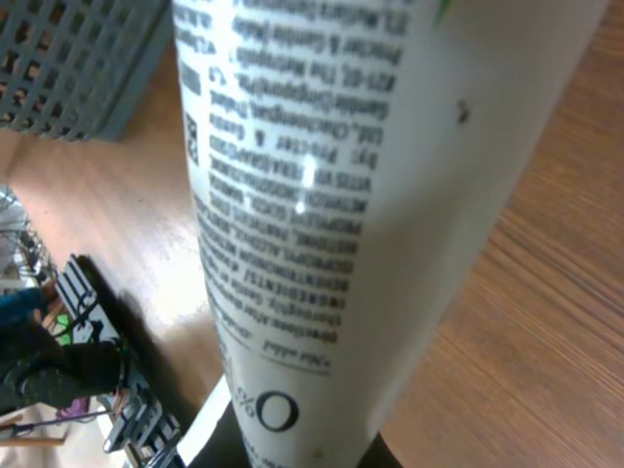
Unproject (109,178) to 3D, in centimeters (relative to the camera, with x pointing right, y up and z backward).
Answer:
(-30.2, 8.2, -61.7)

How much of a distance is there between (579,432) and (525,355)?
0.179ft

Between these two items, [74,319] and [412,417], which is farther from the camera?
[74,319]

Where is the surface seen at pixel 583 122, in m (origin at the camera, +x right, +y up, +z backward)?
(0.193, 0.079, -0.305)

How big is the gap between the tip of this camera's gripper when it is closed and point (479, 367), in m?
0.27

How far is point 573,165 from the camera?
0.30m

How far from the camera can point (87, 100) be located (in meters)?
0.55

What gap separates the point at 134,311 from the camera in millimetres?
544

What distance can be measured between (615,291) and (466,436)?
5.71 inches

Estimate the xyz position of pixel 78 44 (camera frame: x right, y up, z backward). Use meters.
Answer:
(-0.283, 0.229, -0.496)

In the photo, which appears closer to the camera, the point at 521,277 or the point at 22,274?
the point at 521,277

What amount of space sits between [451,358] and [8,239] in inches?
104.84

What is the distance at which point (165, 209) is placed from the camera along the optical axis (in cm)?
53.7

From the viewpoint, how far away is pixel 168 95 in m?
0.57

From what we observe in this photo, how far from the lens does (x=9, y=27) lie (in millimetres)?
433

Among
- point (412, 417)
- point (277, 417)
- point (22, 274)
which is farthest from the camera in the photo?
point (22, 274)

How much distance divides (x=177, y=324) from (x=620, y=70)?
47.8cm

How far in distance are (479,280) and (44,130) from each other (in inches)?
21.60

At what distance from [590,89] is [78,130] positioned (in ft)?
1.92

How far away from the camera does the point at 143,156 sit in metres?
0.58

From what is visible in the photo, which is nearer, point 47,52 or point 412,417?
point 412,417

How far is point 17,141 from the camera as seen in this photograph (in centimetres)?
80.1

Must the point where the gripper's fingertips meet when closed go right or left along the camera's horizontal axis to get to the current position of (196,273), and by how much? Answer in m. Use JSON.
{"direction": "left", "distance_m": 0.132}

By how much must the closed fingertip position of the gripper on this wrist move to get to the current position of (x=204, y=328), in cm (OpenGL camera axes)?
(-11.8, -7.2, -37.8)

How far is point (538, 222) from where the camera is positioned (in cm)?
31.2

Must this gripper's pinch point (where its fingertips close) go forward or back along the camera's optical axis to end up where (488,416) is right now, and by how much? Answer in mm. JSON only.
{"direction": "forward", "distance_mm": 217}

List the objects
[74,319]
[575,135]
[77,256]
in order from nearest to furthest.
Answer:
[575,135] < [74,319] < [77,256]
